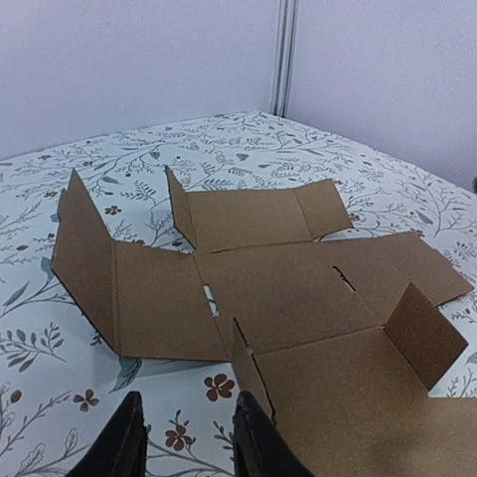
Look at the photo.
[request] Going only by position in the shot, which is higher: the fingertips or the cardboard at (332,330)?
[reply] The cardboard at (332,330) is higher in the shot.
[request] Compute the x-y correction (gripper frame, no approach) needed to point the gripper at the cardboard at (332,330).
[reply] It's 9.0 cm to the right and 5.2 cm down in the gripper's frame.
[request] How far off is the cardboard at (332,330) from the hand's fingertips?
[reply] Close to 13.8 cm.
